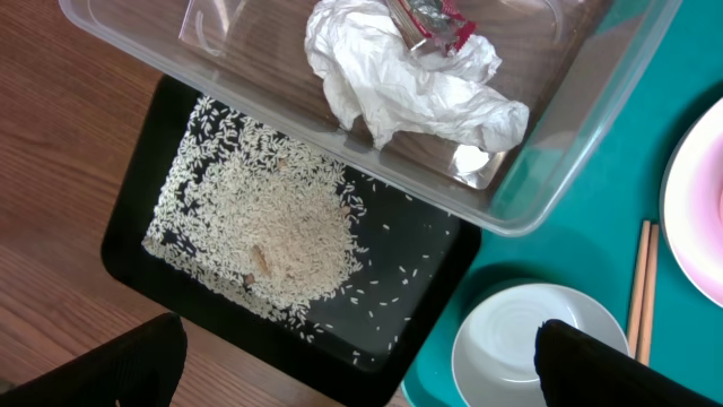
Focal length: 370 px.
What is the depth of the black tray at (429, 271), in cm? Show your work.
Physical size ≈ 27.9 cm
Edge pixels: (127, 174), (432, 327)
Apparent size = √((432 - 127)² + (327 - 174)²) = 341 px
Distance = focal length × physical size / apparent size = 370 × 27.9 / 341 = 30.3 cm
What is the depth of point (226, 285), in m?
0.339
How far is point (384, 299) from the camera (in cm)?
32.0
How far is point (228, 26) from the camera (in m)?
0.304
